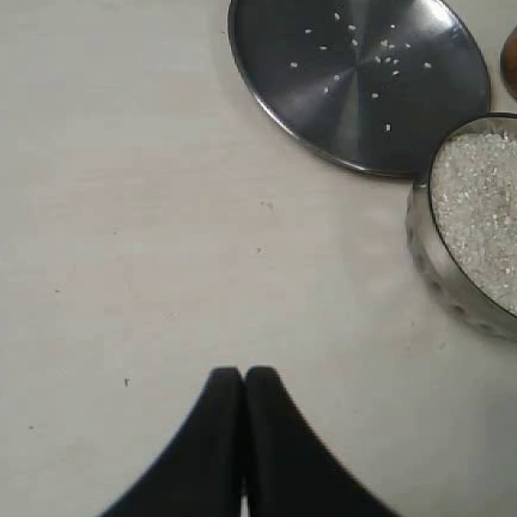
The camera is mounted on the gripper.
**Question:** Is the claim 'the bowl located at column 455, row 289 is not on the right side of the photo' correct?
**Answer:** No.

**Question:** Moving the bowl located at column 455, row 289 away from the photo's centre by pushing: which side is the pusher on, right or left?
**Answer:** Left.

